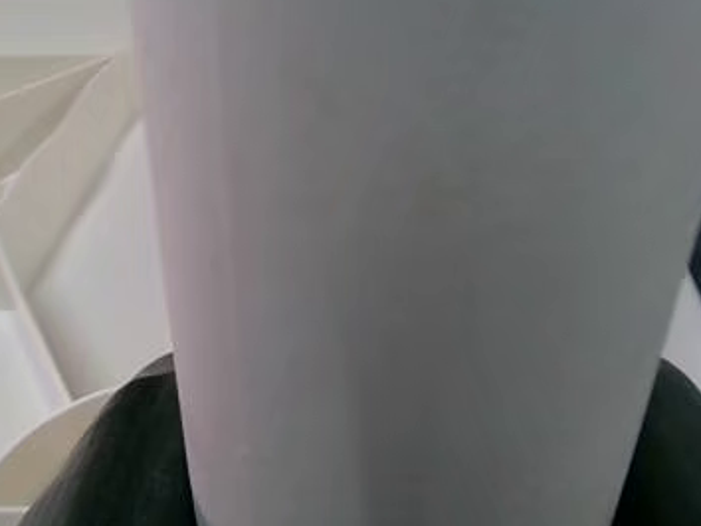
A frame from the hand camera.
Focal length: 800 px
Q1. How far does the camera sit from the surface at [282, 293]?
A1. 0.051 m from the camera.

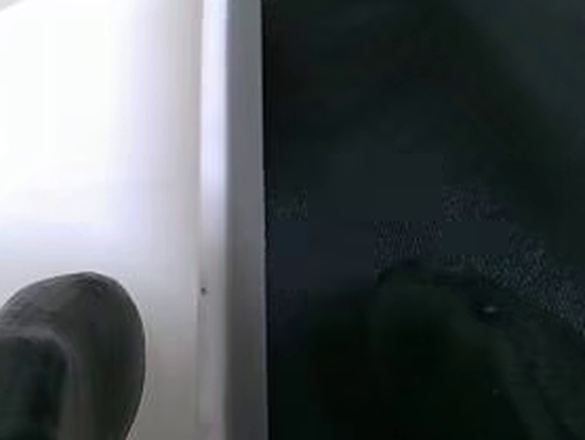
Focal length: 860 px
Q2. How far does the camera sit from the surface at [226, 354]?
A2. 0.072 m from the camera.

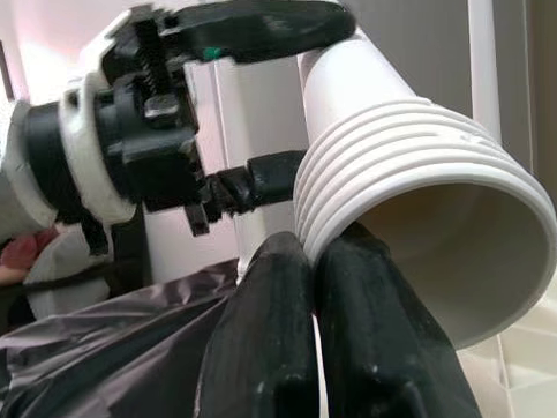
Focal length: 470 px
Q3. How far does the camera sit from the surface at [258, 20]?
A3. 0.168 m from the camera.

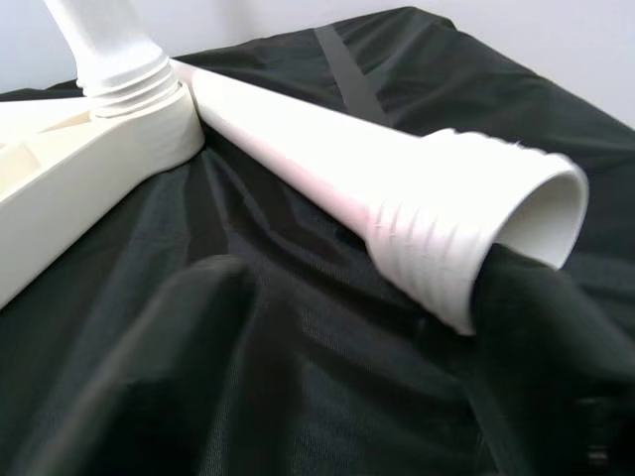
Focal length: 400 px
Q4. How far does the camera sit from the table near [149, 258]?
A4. 0.174 m from the camera.

